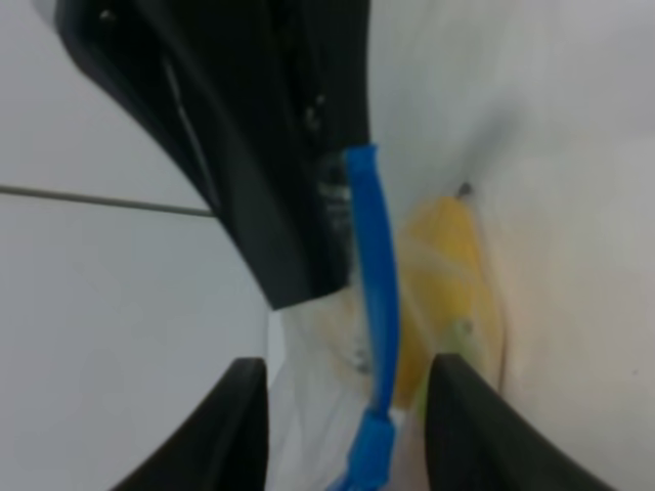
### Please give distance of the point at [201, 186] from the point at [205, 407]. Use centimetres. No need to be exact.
4 centimetres

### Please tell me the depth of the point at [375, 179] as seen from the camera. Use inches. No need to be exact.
4 inches

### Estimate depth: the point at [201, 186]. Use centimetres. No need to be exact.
12 centimetres

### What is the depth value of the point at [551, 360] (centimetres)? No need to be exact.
23 centimetres

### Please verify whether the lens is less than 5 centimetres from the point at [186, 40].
no

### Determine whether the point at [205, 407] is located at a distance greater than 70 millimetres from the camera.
yes

